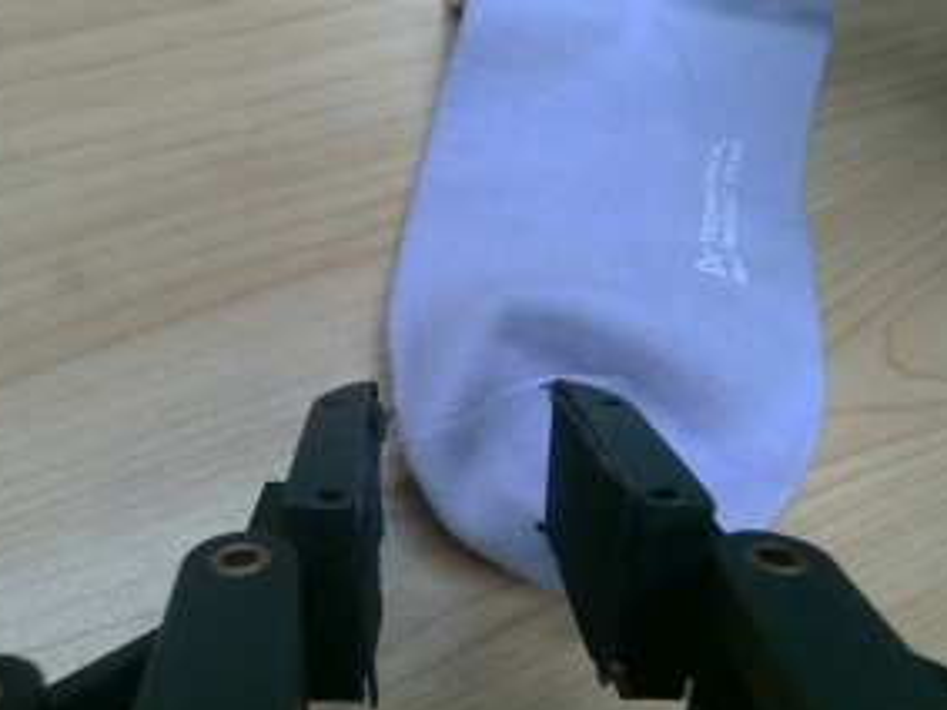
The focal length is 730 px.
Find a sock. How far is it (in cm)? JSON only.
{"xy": [637, 216], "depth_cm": 14.7}
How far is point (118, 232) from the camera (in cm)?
13.7
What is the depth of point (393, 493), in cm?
11.2
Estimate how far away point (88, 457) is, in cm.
12.0
